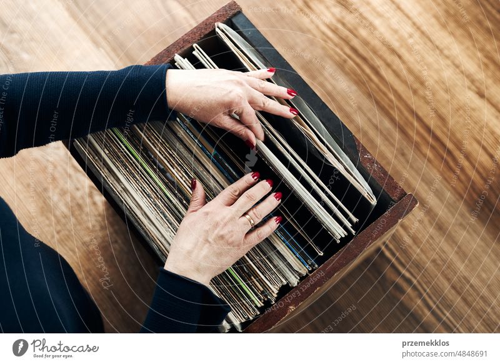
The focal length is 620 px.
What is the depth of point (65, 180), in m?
1.053
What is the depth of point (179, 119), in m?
0.813
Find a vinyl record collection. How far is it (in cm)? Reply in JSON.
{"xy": [216, 166], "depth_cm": 81.8}
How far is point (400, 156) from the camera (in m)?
1.038
